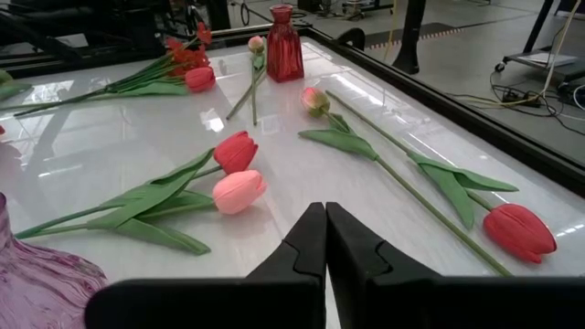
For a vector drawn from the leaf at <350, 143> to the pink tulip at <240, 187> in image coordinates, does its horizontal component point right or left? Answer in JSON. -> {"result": "left"}
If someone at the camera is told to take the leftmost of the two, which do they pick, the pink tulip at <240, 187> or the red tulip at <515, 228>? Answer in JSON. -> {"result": "the pink tulip"}
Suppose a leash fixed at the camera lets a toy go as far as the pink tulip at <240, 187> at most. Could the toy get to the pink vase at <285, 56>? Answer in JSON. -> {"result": "no"}
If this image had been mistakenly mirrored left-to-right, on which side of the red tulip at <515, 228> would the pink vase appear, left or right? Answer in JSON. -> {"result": "right"}
